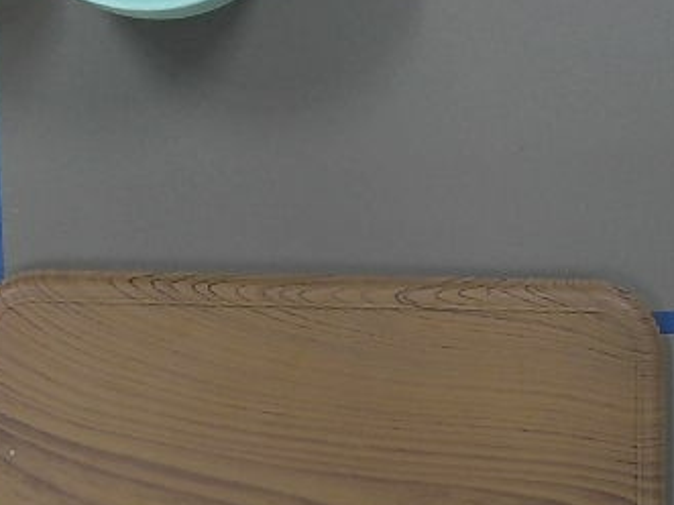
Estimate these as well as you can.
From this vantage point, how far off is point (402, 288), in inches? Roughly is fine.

approx. 16 in

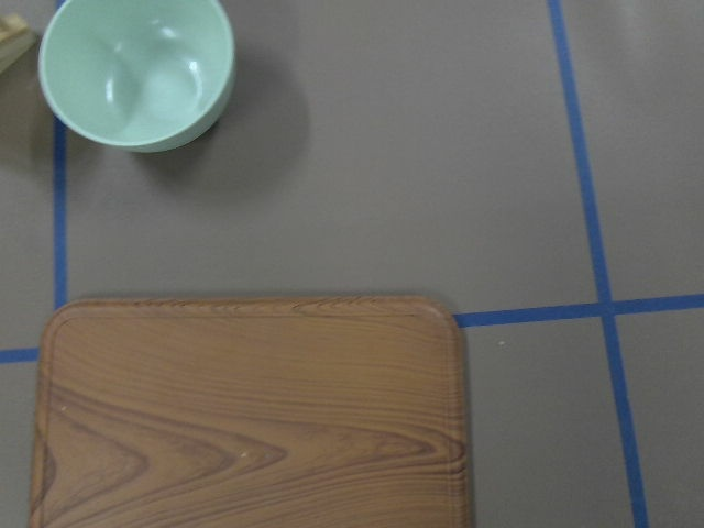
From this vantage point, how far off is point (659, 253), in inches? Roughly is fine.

approx. 15 in

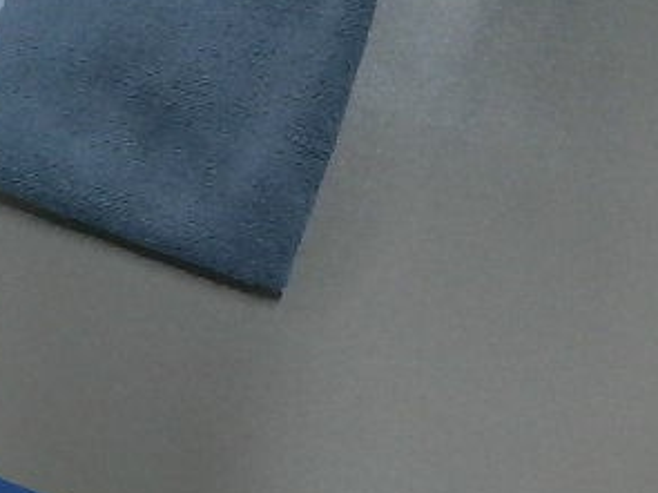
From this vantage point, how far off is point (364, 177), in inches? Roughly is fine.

approx. 13 in

